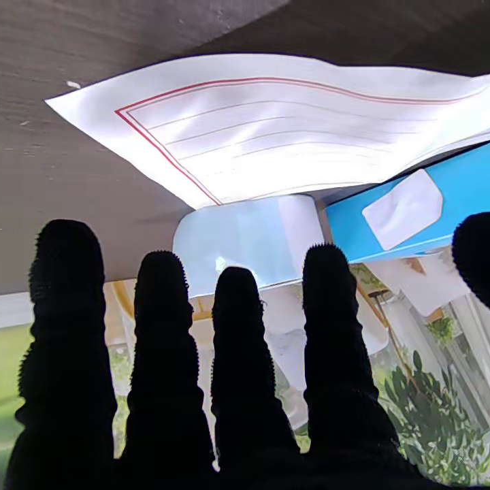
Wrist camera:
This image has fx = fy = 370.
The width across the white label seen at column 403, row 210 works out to 4.1 cm.
